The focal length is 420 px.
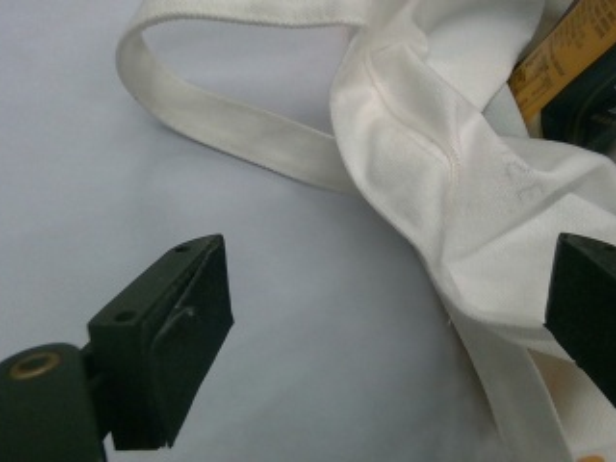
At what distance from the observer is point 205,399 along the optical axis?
0.16 metres

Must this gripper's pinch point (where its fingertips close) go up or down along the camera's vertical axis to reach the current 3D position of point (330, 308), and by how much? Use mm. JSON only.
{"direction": "down", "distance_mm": 25}

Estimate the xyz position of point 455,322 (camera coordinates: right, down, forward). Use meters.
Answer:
(0.062, 0.038, 0.170)

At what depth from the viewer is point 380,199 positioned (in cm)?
12.9

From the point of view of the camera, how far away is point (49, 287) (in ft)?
0.54

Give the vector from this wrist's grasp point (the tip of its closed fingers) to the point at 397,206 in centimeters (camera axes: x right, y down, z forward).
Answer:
(0.6, -1.5, 1.0)

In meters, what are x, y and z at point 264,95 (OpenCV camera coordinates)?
(-0.021, -0.066, 0.207)

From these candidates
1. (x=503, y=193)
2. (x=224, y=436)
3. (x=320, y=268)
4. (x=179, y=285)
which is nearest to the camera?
(x=179, y=285)

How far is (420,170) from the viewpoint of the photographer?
12.5 cm

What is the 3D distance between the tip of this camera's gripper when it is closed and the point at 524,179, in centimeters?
5.7

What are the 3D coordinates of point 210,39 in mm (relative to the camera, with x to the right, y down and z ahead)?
(-48, -96, 215)

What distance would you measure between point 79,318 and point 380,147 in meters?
0.13

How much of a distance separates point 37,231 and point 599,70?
21.7 cm

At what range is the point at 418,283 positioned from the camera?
18.4 centimetres

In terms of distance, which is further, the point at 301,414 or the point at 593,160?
the point at 301,414

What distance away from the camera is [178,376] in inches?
2.96

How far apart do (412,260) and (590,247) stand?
0.11 meters

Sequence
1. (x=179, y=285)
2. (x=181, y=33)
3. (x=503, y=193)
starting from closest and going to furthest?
(x=179, y=285) → (x=503, y=193) → (x=181, y=33)

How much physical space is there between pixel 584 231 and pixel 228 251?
137 mm

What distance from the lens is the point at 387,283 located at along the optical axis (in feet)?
0.60

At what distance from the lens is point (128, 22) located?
211 millimetres

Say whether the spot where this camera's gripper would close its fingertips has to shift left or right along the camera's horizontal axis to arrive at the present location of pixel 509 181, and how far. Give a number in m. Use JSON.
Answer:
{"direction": "right", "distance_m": 0.046}

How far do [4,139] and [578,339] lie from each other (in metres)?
0.21

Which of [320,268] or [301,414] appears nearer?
[301,414]

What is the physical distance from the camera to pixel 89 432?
0.05 meters

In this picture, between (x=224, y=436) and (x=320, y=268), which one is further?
(x=320, y=268)
